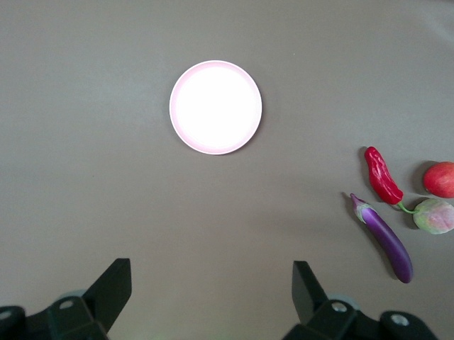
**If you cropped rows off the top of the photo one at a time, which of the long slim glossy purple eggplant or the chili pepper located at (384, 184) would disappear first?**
the chili pepper

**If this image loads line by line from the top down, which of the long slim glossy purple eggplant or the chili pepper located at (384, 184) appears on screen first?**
the chili pepper

